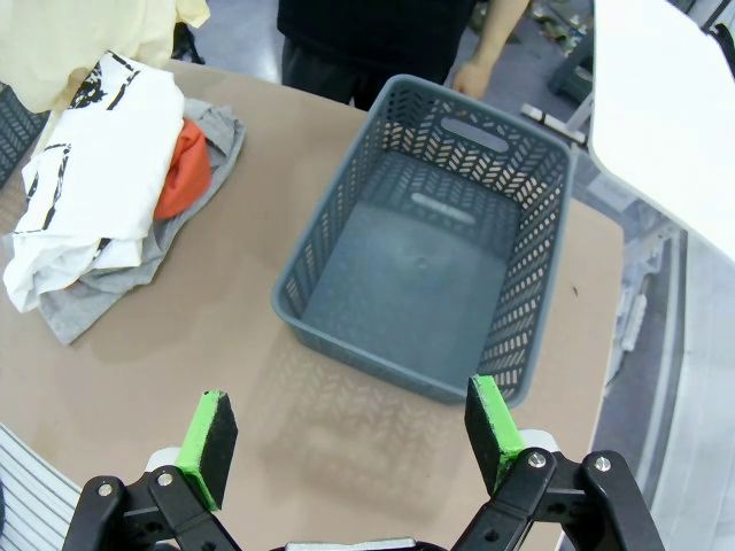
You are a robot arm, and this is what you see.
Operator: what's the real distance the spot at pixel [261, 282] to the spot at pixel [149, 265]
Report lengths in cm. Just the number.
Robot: 13.0
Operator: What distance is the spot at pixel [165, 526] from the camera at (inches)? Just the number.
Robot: 3.2
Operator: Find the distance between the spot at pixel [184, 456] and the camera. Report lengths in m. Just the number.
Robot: 0.095
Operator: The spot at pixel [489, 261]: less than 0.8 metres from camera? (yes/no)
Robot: Yes
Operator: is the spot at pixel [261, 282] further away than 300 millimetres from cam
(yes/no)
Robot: Yes
